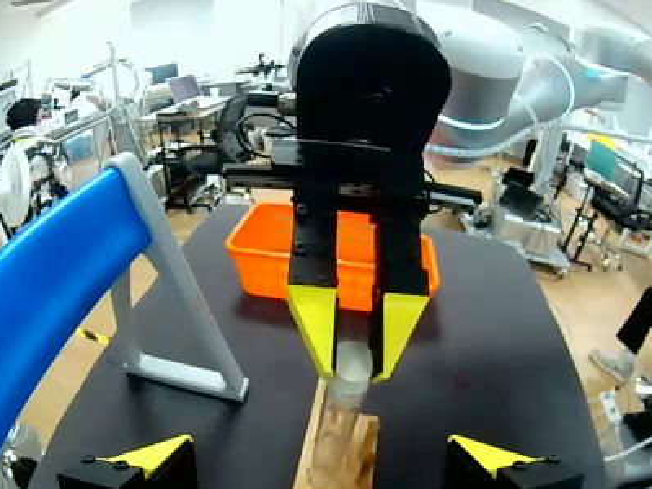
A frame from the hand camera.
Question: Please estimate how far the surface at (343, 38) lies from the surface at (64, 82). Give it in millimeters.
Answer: 2760

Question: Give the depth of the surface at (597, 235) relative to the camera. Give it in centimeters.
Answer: 272.8

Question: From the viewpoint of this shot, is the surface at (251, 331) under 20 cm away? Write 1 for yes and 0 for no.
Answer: 0

